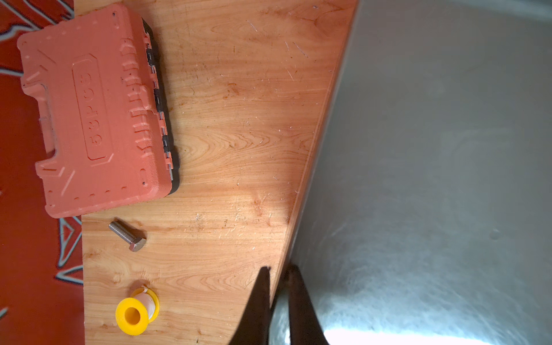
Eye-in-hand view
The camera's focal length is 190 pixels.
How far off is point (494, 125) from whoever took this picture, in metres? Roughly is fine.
0.08 metres
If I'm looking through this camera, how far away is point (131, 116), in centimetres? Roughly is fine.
26 centimetres
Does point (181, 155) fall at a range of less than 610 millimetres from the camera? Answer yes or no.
yes
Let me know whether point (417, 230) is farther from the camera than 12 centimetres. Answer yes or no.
no
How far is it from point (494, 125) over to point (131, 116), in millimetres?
349 millimetres
